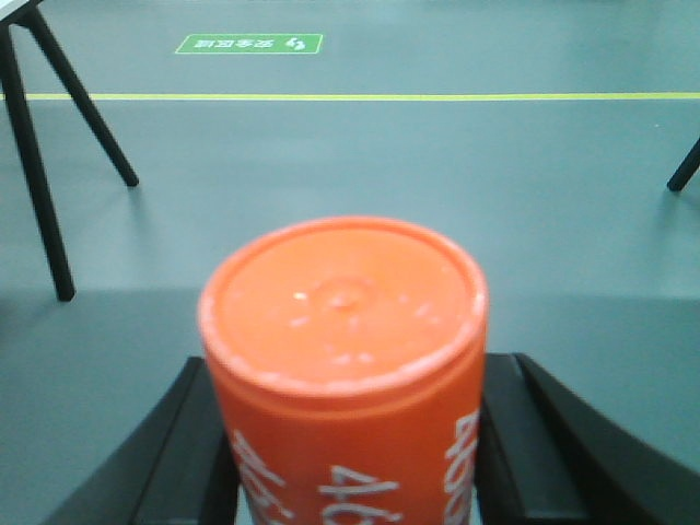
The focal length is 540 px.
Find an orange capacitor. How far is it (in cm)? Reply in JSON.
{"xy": [345, 362], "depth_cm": 8.9}
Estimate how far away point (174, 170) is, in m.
2.086
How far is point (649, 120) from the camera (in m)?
2.292
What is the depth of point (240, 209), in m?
1.875
